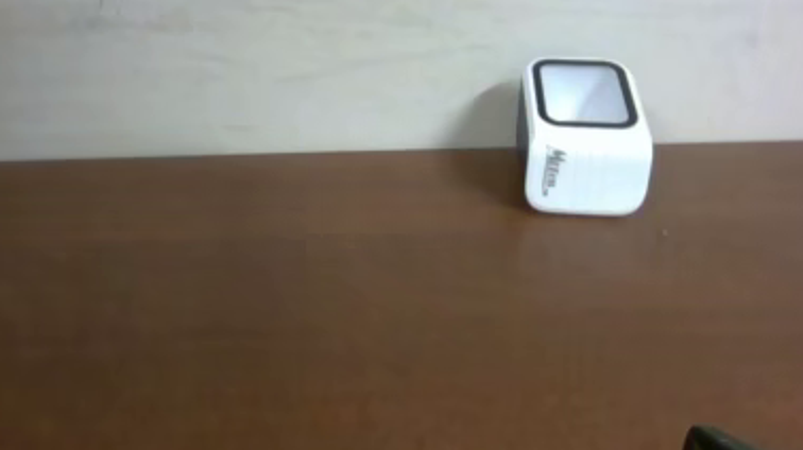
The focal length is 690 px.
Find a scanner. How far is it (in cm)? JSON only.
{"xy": [587, 136], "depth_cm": 50.6}
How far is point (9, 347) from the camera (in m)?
0.389
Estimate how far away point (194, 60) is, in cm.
59.5
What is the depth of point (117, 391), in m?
0.358
